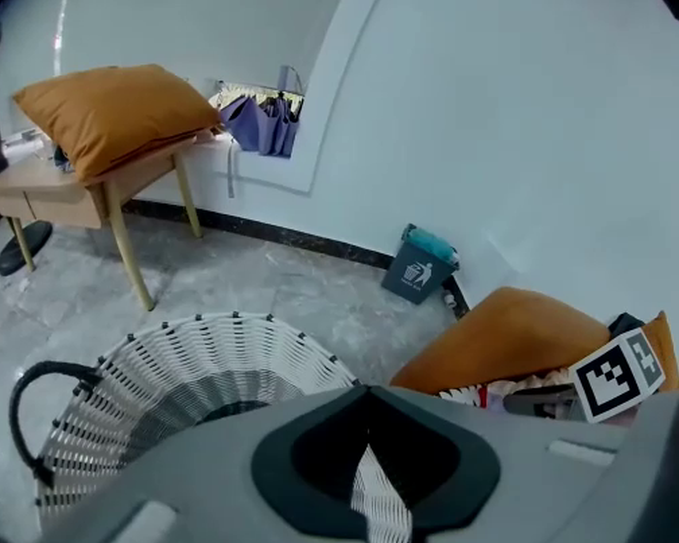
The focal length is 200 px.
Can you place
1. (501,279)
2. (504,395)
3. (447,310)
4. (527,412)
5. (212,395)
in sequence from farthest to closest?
1. (447,310)
2. (501,279)
3. (212,395)
4. (504,395)
5. (527,412)

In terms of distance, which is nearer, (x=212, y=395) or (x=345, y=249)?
(x=212, y=395)

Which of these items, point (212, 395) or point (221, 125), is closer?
point (212, 395)

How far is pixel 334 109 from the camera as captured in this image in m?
0.591

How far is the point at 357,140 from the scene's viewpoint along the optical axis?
658 millimetres

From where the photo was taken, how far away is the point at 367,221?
87.8 cm

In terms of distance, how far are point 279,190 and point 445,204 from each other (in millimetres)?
688

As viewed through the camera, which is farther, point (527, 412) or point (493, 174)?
point (493, 174)

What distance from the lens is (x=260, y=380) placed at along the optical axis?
1.048 feet

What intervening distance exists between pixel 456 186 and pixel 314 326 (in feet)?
2.569

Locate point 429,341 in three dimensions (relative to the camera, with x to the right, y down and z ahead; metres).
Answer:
(0.379, 0.299, 0.781)

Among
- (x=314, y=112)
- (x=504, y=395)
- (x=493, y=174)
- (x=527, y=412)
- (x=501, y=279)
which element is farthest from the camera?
(x=501, y=279)

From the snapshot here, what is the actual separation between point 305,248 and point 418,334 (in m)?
0.655

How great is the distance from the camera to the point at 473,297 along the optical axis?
2.924 ft

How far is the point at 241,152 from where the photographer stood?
2.249 ft

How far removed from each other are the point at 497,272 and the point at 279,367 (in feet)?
3.133

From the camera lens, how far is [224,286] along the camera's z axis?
28.21 inches

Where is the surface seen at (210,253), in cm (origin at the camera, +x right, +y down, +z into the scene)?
(-54.2, -7.9, 80.4)

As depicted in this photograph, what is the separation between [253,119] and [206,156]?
0.247 metres

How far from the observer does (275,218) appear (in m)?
0.881

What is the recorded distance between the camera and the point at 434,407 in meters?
0.069

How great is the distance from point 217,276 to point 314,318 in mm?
405

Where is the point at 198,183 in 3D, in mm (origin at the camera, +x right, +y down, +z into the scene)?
(-586, -365, 746)
